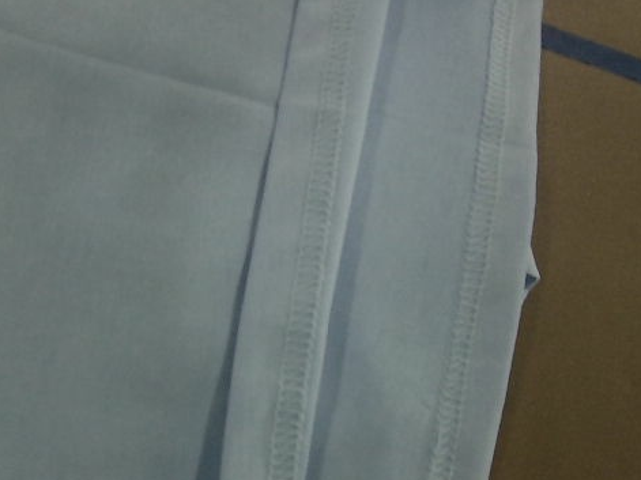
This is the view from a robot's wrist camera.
From where the picture was taken, point (622, 219) is about 211 mm away.
The depth of point (452, 453) is 175 mm.
The distance between the camera and point (59, 317) comes out to 161 mm.
In this image, the depth of point (321, 333) is roughly 176 mm.
Along the camera's viewing axis, point (79, 138) is 176 mm out.
The distance from the camera to point (188, 336) is 167 mm.
